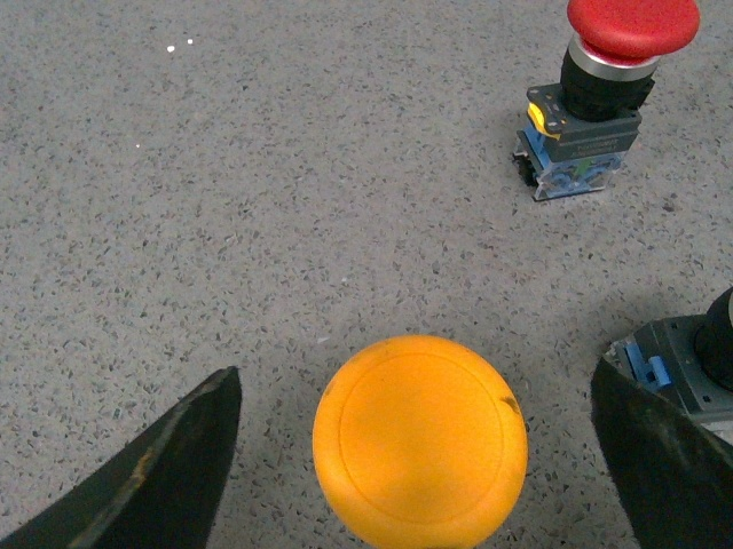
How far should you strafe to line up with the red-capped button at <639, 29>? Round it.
Right: 0.07m.
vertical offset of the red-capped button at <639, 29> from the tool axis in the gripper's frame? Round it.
Up: 0.07m.
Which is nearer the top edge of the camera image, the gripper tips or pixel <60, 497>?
The gripper tips.
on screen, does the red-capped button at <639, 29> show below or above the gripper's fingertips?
Above.
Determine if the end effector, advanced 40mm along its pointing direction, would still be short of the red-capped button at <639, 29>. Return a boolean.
True
